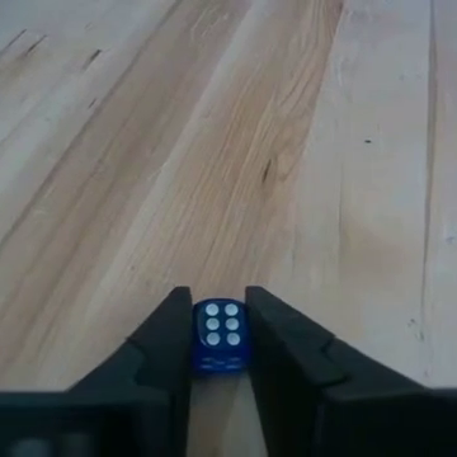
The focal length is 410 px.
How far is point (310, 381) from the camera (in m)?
0.062
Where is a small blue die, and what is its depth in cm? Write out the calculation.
Pixel: (221, 342)
Opposite edges: (220, 298), (220, 372)
Size in pixels = 372 - 298 = 74 px
Physical size ≈ 1.7 cm
Depth = focal length · physical size / size in pixels = 410 · 1.7 / 74 = 9.4 cm
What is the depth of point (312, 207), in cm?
13.3
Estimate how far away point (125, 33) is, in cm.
17.9
